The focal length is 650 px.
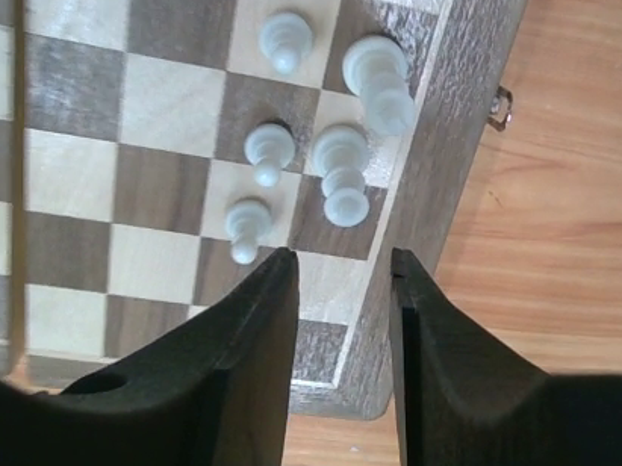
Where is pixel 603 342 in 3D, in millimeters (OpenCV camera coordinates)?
(134, 50, 292)

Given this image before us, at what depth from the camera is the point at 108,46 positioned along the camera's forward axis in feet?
0.641

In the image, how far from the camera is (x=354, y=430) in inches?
12.70

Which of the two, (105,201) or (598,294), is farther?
(598,294)

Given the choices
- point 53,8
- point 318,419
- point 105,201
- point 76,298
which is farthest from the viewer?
point 318,419

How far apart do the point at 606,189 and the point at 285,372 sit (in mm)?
181

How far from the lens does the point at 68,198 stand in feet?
0.733

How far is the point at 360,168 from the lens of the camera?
21.8 cm

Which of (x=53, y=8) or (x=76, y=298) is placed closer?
(x=53, y=8)

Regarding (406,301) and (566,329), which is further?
(566,329)

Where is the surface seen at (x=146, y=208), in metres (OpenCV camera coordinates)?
(-0.055, -0.009, 0.226)

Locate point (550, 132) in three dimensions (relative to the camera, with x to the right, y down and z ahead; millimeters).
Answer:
(90, -38, 236)

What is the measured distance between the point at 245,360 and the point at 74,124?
147 mm

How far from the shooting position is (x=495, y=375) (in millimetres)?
76

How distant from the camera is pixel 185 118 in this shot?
8.18 inches

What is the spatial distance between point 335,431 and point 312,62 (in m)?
0.195

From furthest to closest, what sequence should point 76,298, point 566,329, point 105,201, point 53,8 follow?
1. point 566,329
2. point 76,298
3. point 105,201
4. point 53,8

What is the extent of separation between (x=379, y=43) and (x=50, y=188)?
0.118 m

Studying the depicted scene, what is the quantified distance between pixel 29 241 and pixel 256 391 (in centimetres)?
16.5

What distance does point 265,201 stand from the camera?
225 mm

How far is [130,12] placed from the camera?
0.623ft

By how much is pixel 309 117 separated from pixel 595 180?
0.395ft

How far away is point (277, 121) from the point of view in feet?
0.685
